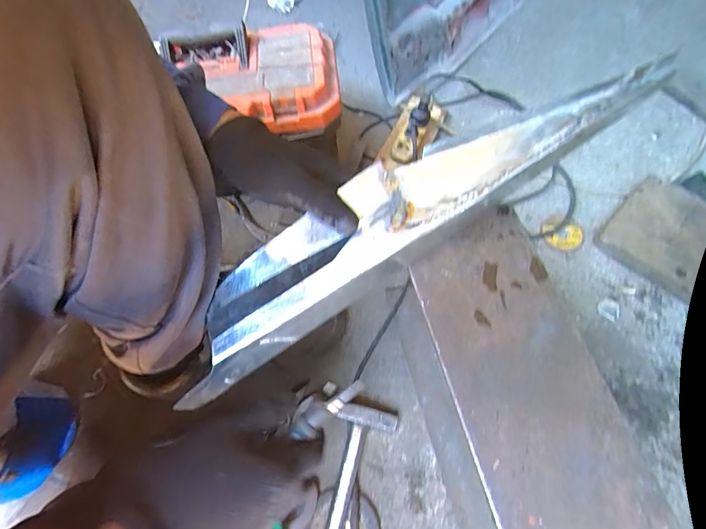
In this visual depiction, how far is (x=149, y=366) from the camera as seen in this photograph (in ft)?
1.253

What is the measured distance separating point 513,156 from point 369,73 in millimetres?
557

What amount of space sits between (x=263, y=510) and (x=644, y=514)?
0.271 m

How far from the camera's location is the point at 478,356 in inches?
12.74

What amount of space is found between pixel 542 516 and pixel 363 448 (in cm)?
29.1

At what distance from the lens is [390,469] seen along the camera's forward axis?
51.2 cm

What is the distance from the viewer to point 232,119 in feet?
1.073

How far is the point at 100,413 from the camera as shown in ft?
1.958

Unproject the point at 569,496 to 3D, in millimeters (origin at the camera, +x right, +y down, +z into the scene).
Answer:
(159, 171, 277)

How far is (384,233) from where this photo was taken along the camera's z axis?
1.053 ft

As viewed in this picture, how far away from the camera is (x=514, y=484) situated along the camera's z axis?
283 mm

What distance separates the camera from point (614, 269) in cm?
61.7

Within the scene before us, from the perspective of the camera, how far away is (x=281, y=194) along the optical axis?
0.318 metres

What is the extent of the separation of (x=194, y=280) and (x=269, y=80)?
13.71 inches

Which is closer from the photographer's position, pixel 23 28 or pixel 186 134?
pixel 23 28

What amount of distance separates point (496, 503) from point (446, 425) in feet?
0.835

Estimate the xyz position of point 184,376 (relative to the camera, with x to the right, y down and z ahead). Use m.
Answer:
(-0.201, 0.133, 0.451)

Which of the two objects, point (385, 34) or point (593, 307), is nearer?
point (593, 307)

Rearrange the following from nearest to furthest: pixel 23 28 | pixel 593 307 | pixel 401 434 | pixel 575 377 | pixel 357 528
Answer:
pixel 23 28 < pixel 575 377 < pixel 357 528 < pixel 401 434 < pixel 593 307

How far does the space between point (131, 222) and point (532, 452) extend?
13.16 inches

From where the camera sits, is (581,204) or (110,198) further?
(581,204)

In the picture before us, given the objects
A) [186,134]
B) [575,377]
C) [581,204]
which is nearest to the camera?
[186,134]

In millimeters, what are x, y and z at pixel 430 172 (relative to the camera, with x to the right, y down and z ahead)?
(68, -81, 332)
